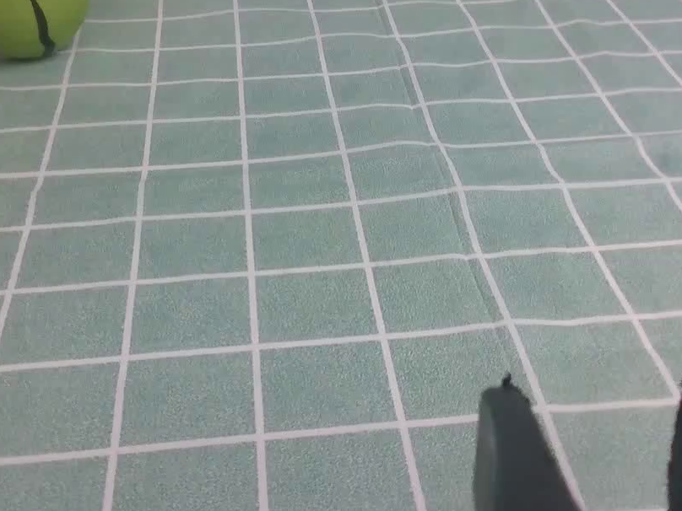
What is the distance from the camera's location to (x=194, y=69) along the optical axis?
0.436m

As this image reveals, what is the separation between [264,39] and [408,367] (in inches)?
10.28

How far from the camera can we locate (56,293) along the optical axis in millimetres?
304

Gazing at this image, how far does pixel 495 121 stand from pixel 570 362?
0.515ft

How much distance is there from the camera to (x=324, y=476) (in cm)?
24.6

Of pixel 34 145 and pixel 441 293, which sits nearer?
pixel 441 293

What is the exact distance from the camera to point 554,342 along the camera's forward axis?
0.953 ft

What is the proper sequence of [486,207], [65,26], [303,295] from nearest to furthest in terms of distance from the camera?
[303,295] < [486,207] < [65,26]

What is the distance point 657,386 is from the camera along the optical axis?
0.907 feet

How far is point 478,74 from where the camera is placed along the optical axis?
0.433 m

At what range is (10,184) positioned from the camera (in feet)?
1.166

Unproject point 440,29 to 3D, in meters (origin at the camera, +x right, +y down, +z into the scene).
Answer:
(0.060, -0.138, 0.473)

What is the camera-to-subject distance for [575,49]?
17.84 inches

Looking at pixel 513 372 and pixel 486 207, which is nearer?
pixel 513 372

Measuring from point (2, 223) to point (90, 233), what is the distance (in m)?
0.042

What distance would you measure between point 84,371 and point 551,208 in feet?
0.691

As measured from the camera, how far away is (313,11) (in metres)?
0.491

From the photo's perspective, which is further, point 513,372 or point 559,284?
point 559,284

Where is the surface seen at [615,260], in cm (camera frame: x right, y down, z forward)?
(11.4, 0.2, 32.4)

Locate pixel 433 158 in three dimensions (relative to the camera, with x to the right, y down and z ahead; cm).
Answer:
(4.5, -4.7, 37.4)

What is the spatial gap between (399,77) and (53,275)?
8.65 inches

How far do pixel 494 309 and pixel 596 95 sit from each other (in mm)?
174

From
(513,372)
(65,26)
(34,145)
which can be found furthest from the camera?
(65,26)
